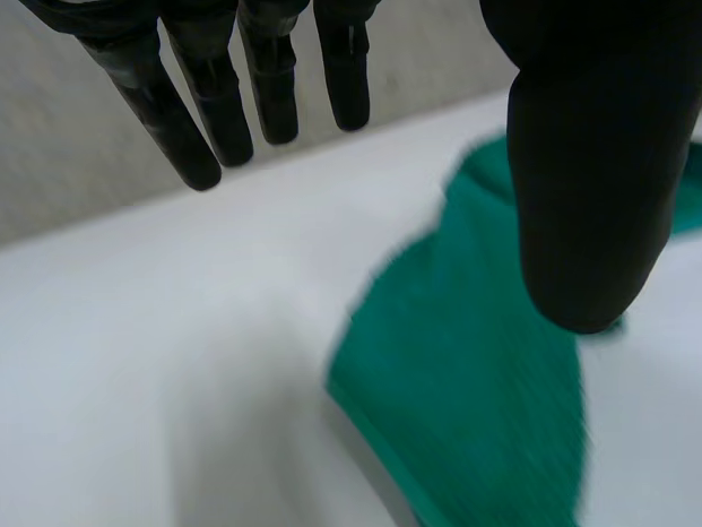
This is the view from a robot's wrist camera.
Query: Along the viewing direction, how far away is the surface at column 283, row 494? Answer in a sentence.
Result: The camera is separated from the surface at column 283, row 494 by 26.4 cm.
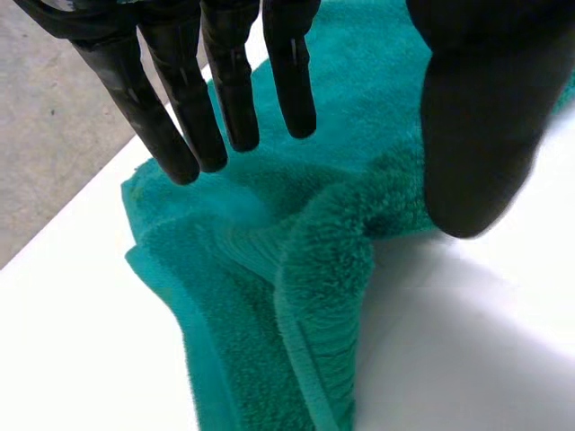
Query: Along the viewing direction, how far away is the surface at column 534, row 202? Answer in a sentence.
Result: The camera is separated from the surface at column 534, row 202 by 15.1 cm.
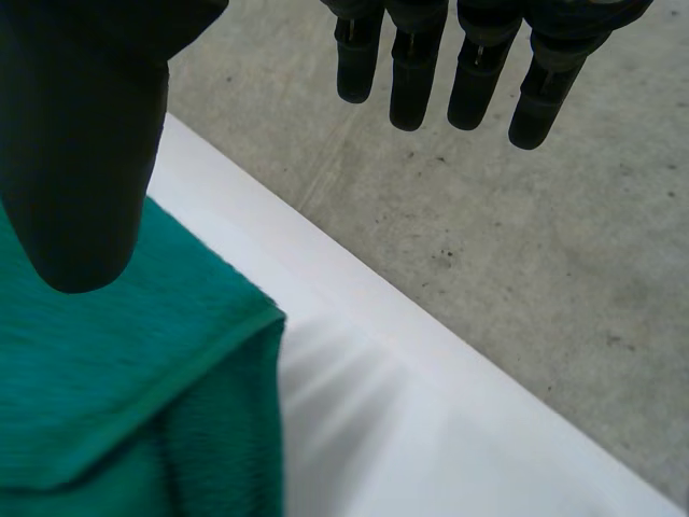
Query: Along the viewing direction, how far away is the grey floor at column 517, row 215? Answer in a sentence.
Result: The camera is separated from the grey floor at column 517, row 215 by 49.5 cm.
